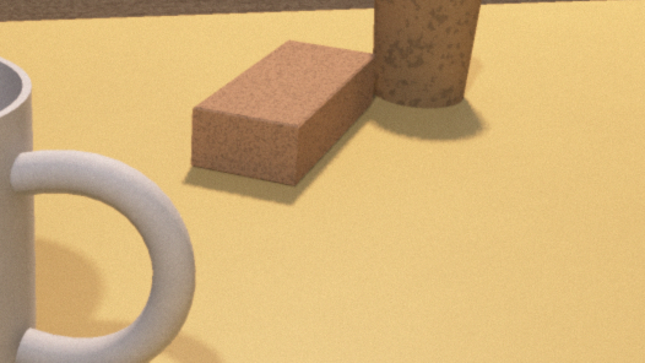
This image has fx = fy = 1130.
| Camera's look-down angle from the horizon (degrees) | 23 |
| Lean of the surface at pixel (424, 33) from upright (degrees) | 3 |
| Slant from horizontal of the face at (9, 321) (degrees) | 89 |
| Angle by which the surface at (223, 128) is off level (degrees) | 90 |
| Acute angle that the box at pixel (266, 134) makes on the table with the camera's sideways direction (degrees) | 72 |
